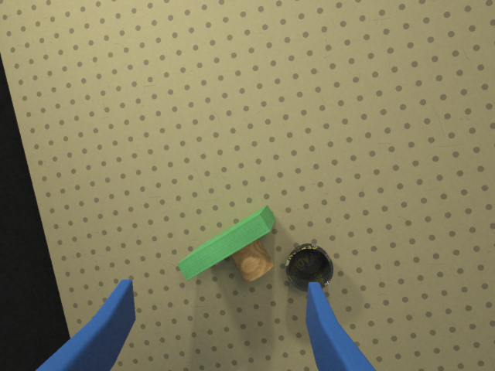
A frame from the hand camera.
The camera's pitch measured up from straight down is 9 deg.
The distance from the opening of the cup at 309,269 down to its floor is 47 mm.
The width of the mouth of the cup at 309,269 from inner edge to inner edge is 55 mm.
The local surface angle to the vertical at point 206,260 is 90 deg.
